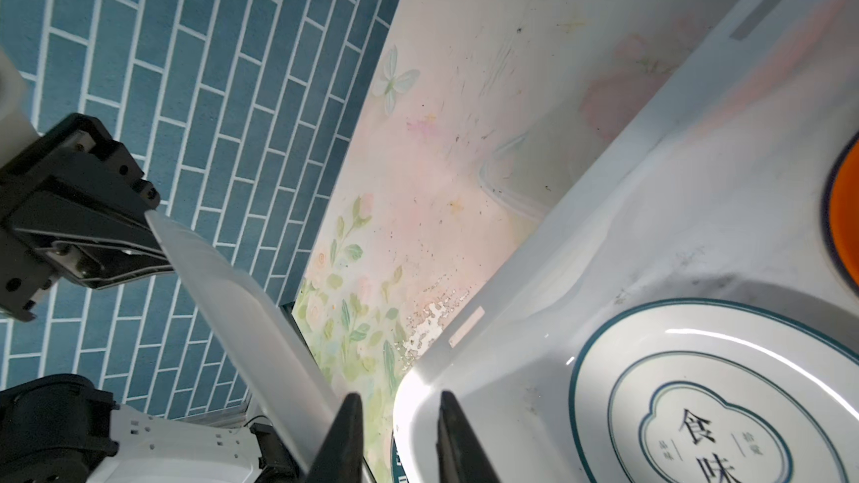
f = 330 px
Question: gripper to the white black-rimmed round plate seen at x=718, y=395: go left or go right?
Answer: That's right.

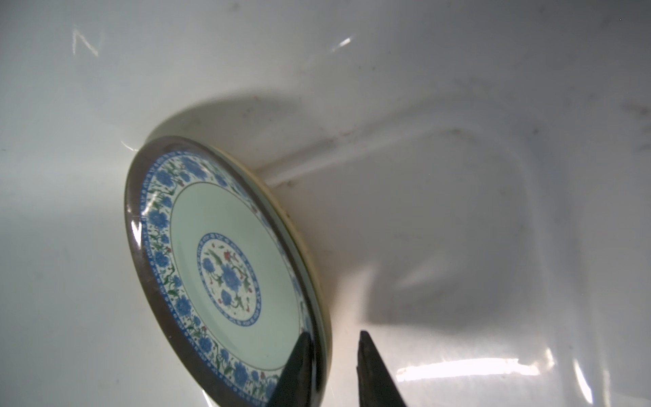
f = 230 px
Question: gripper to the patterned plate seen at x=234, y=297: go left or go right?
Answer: That's left.

